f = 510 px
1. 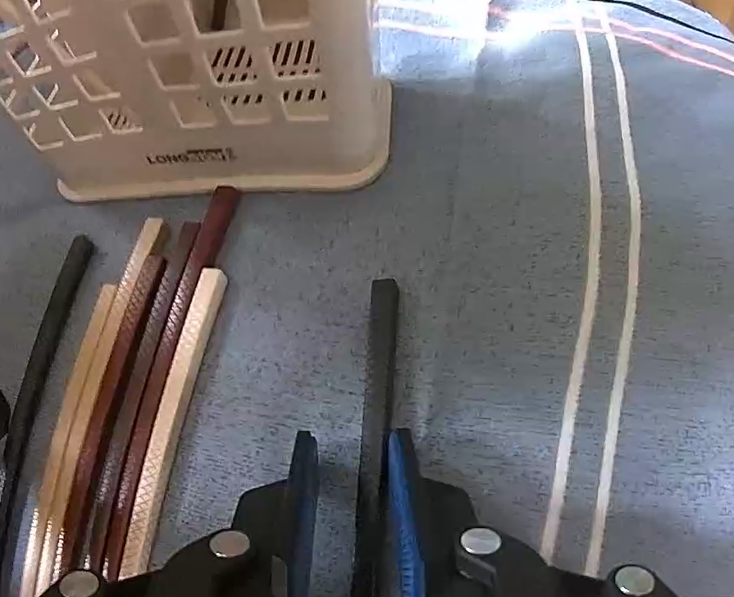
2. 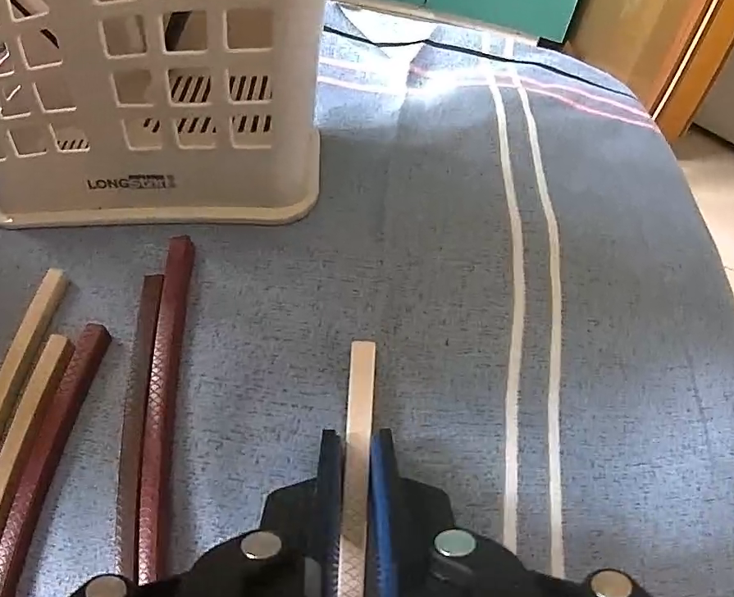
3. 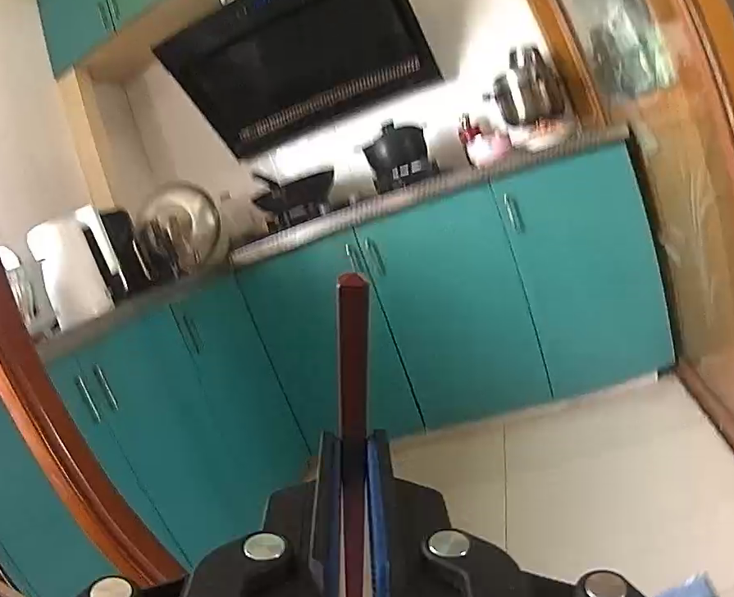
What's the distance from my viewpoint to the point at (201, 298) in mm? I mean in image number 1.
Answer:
148 millimetres
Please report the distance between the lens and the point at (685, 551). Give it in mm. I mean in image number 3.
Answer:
776 millimetres
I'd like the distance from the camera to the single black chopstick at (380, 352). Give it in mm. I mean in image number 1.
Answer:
139 millimetres
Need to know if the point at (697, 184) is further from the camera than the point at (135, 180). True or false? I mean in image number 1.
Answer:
false
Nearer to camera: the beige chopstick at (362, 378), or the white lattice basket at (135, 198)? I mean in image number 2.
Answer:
the beige chopstick
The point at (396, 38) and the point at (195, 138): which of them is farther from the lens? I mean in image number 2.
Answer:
the point at (396, 38)
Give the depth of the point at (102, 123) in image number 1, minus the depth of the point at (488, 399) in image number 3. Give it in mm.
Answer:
-1407 millimetres
